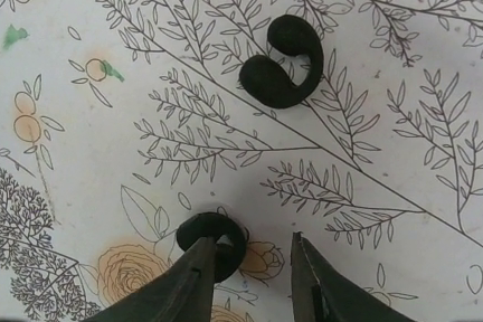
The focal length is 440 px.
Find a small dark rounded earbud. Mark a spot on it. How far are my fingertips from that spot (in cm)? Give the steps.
Where the fingertips would meet: pixel (252, 247), depth ≈ 14.9 cm
Small dark rounded earbud: pixel (264, 79), depth ≈ 13.0 cm
Ahead = object depth - fingertip depth = 13.0 - 14.9 = -1.9 cm
Right of the fingertips ≈ 0.4 cm
Down from the fingertips ≈ -5.2 cm
Distance = sqrt(ahead^2 + right^2 + down^2) = sqrt((-1.9)^2 + 0.4^2 + (-5.2)^2) = 5.6 cm
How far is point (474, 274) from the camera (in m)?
0.145
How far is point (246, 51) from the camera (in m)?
0.142
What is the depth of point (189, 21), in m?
0.144
